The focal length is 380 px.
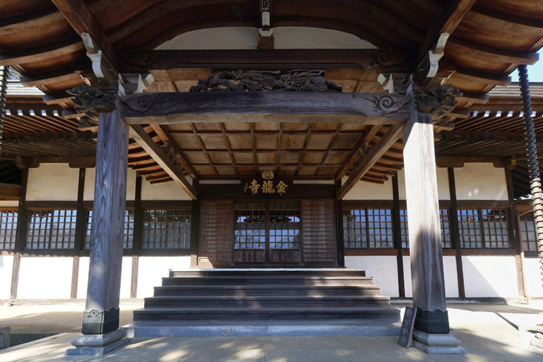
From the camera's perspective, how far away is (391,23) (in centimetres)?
487

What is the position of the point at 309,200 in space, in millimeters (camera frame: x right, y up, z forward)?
(999, -520, 9938)

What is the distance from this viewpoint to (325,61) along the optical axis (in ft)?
16.8

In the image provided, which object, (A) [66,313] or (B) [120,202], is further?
(A) [66,313]

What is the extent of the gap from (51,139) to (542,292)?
12.2 metres

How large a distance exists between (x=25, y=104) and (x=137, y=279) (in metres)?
5.11

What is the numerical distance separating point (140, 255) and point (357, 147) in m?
6.34

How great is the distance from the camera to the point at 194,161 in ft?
28.4

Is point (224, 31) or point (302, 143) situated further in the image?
point (302, 143)

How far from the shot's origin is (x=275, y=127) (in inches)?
264

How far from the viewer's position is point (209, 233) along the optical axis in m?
9.80

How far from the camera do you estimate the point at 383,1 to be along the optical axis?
475 cm

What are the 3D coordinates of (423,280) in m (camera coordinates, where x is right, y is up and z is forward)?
(1.79, -1.17, 4.44)

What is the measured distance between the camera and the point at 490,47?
15.4 ft

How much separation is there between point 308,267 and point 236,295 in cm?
314

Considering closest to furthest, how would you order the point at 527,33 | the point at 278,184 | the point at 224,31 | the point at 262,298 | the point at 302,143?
the point at 527,33 → the point at 224,31 → the point at 262,298 → the point at 302,143 → the point at 278,184

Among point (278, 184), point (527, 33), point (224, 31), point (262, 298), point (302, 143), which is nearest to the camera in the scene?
point (527, 33)

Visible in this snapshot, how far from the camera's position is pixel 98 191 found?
4.57 metres

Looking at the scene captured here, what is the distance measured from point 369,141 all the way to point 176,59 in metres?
3.82

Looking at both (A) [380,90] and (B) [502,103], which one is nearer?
(A) [380,90]

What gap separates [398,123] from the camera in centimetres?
512

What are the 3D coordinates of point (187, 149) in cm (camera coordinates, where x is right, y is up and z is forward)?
(-175, 66, 783)

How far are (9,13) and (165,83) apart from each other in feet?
6.48
